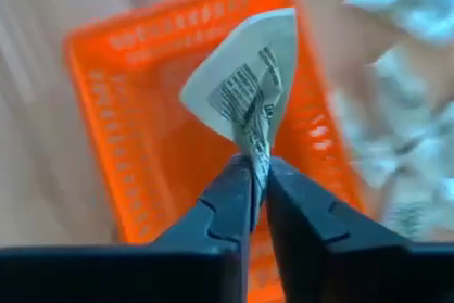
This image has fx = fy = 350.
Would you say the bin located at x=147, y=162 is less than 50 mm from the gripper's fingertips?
no

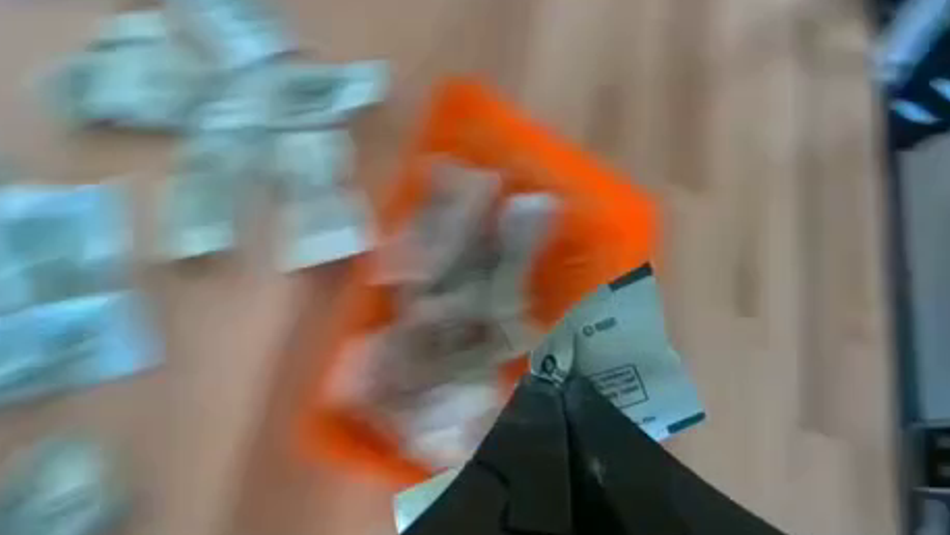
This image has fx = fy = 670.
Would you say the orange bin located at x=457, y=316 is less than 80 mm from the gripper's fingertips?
no

